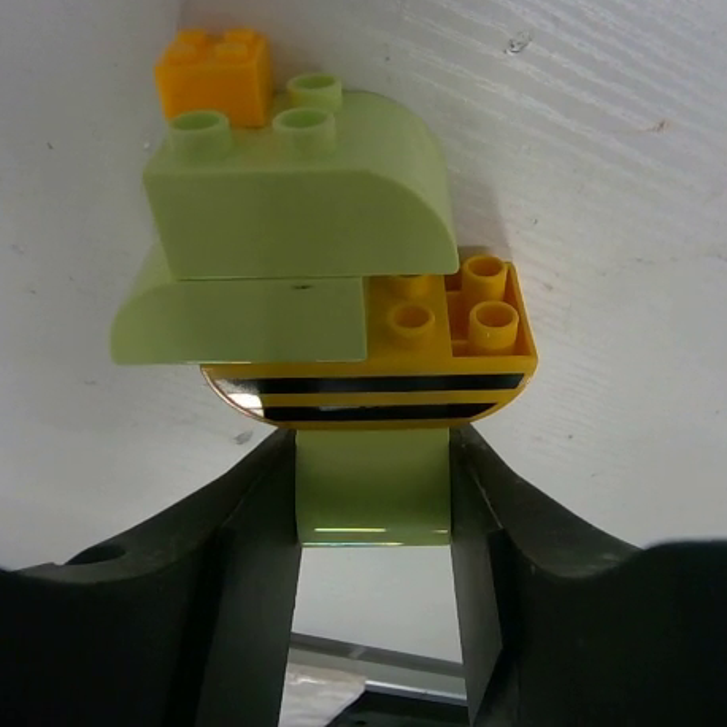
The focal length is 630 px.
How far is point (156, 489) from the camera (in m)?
0.20
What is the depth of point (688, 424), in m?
0.18
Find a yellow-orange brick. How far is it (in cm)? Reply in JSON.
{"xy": [208, 72], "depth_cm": 9.7}
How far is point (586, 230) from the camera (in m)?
0.14
